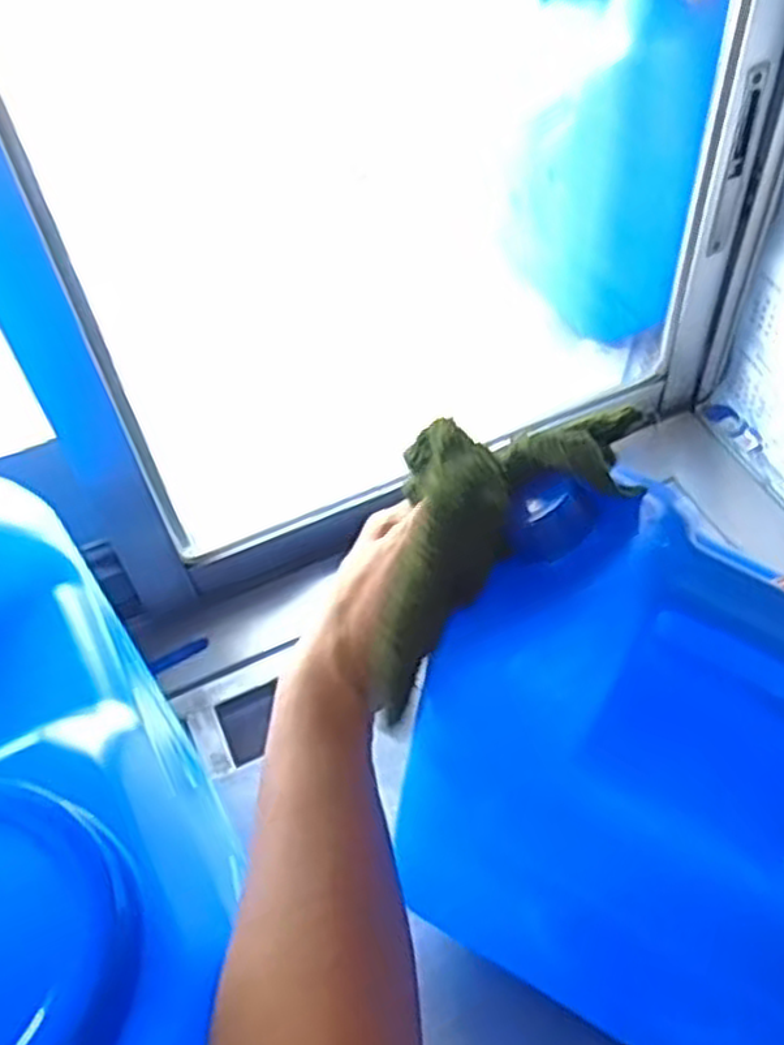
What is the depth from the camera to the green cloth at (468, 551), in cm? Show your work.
Edge pixels: (375, 677), (644, 419)
Physical size parallel to the image plane ≈ 15.4 cm
Size in the image = sqrt((644 - 375)^2 + (677 - 419)^2) = 373 px
Focal length ≈ 900 px
Depth = focal length * physical size / size in the image = 900 * 15.4 / 373 = 37.2 cm
